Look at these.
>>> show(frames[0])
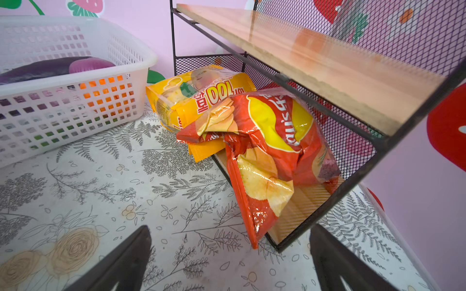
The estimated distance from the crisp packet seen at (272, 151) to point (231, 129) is 3.9 cm.
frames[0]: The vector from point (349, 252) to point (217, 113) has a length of 13.0 cm.
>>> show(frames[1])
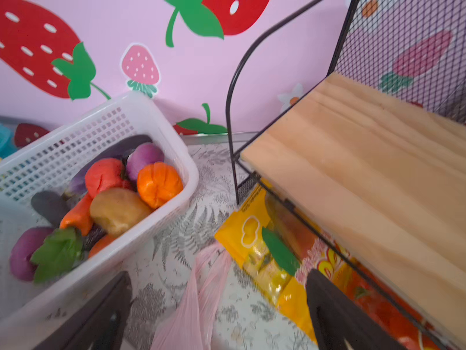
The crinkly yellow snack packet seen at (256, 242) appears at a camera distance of 23.6 cm.
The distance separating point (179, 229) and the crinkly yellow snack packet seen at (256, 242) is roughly 15.3 cm.
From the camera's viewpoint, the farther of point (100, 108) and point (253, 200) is point (100, 108).
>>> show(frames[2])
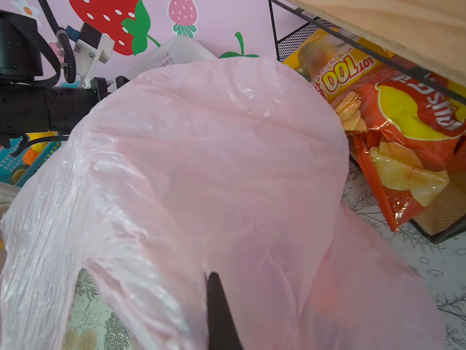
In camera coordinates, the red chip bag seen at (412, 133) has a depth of 19.7 cm.
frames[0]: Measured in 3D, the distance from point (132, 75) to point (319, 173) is 27.0 cm.
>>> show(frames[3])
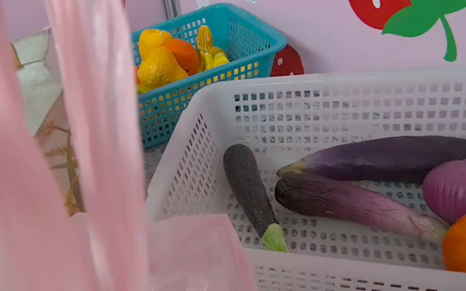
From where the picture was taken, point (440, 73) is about 46.2 cm away.
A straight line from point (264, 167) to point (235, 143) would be 5.0 cm long.
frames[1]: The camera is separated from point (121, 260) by 30.8 cm.
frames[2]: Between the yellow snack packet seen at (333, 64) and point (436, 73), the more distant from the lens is the yellow snack packet seen at (333, 64).
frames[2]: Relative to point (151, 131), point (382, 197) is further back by 6.8 cm.
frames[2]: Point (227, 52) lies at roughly 50.2 cm from the camera.
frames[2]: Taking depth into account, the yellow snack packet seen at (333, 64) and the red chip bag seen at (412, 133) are 12.4 cm apart.
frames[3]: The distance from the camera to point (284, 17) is 67.2 cm.
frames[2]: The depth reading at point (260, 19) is 43.8 cm.
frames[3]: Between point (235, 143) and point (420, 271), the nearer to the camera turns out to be point (420, 271).
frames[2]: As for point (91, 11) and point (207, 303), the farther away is point (91, 11).
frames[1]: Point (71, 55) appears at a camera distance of 30.9 cm.
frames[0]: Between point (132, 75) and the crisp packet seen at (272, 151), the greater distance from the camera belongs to point (132, 75).
